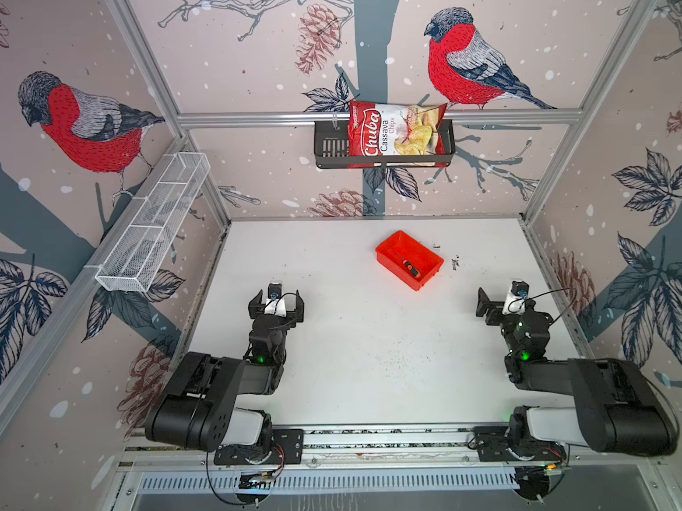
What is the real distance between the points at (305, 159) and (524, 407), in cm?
92.9
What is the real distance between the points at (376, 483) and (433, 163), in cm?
81.1
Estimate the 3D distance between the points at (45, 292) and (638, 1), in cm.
139.0
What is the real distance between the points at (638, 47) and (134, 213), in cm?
127.9
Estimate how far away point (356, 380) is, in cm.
85.2
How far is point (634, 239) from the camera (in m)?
0.780
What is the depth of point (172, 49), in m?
0.810
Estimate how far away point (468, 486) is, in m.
0.698
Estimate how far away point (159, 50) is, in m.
0.815
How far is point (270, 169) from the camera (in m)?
1.124
